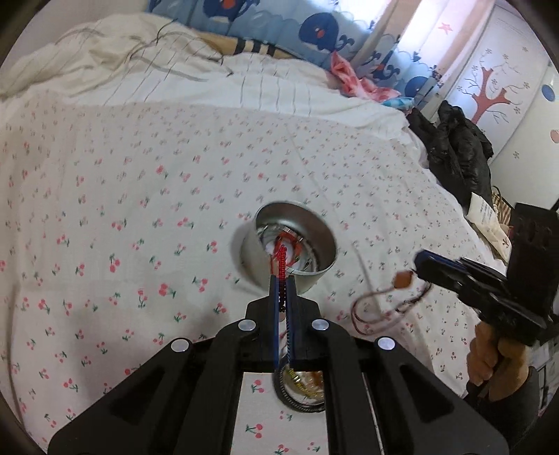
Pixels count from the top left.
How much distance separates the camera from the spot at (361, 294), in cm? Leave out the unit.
26.2
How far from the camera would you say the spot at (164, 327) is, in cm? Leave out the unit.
16.3
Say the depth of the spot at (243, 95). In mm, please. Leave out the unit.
503
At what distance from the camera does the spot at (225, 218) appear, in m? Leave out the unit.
0.257
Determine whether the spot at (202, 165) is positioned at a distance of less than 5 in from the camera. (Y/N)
N
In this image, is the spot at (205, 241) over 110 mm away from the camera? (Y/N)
Y
